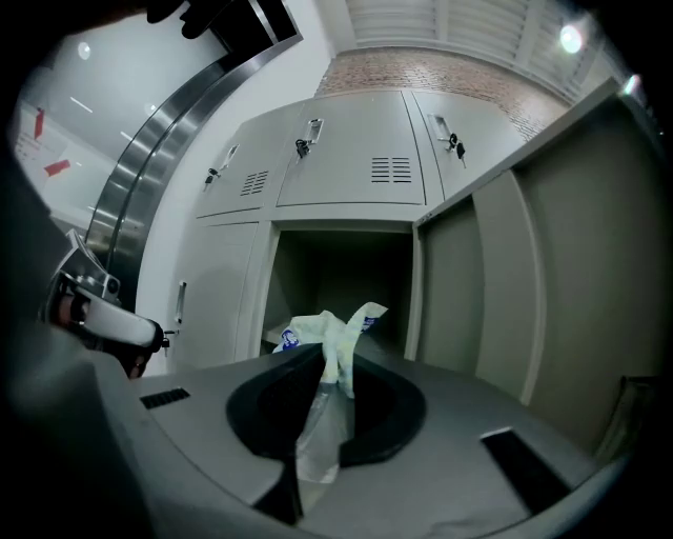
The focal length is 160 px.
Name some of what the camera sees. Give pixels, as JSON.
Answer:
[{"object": "pack", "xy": [325, 328]}]

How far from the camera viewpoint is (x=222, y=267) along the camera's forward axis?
11.34 inches

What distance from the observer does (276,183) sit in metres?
0.30

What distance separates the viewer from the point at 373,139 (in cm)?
26.7

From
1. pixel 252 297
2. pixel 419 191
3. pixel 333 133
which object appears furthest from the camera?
pixel 333 133

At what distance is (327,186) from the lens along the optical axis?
0.27m

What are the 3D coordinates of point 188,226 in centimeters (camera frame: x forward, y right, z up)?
(36.4, -43.2, 12.2)

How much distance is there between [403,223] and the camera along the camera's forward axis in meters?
0.23

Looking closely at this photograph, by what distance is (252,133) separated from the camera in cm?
39.2

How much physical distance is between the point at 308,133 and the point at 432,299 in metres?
0.43

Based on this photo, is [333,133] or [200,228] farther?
[200,228]

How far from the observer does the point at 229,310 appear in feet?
0.86

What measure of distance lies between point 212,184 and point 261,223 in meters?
0.29

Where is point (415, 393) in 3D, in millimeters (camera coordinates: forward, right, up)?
(44, 28, -44)

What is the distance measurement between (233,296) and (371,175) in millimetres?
332

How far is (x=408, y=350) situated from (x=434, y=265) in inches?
4.50

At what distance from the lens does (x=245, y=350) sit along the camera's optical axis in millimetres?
239

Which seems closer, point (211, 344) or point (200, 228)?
point (211, 344)
